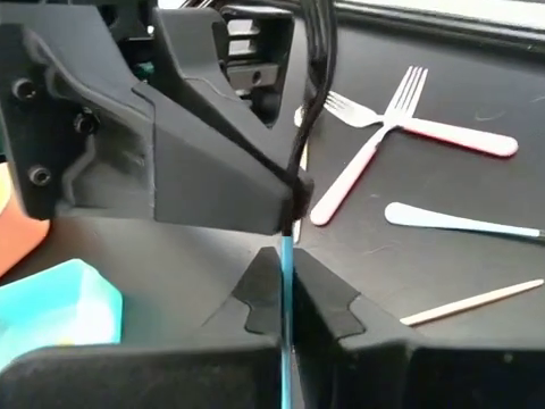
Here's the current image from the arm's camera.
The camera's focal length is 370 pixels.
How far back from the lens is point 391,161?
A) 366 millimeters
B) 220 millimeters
A
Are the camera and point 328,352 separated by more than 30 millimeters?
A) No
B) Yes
B
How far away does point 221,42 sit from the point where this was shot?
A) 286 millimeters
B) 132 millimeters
B
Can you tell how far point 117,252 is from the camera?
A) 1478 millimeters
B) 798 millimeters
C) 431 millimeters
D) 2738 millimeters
C
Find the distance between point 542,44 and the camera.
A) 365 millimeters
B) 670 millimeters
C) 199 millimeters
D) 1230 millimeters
A
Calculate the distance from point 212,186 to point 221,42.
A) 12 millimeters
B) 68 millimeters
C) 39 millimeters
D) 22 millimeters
B
